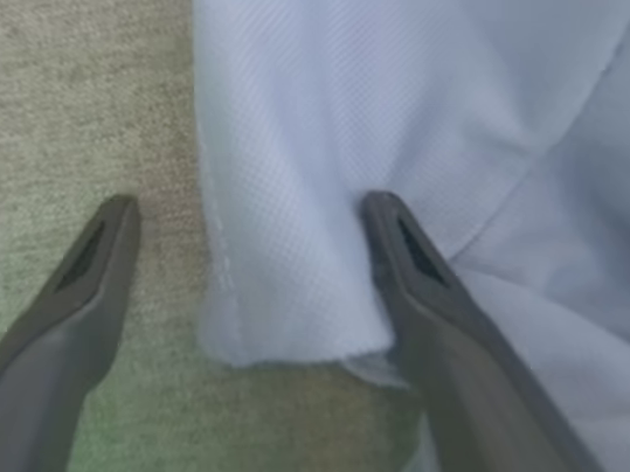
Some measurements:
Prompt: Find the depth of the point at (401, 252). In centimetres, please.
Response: Measured from the camera, the point at (401, 252) is 9.3 cm away.

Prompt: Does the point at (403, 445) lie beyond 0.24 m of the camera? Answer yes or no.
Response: no

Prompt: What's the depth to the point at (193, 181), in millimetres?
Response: The distance from the camera to the point at (193, 181) is 93 mm.

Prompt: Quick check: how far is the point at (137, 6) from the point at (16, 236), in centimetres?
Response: A string stretched from the point at (137, 6) to the point at (16, 236) would measure 4.4 cm.

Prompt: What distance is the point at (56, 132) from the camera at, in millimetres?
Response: The range from the camera to the point at (56, 132) is 90 mm.

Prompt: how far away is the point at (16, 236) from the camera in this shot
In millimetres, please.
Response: The point at (16, 236) sits 89 mm from the camera.

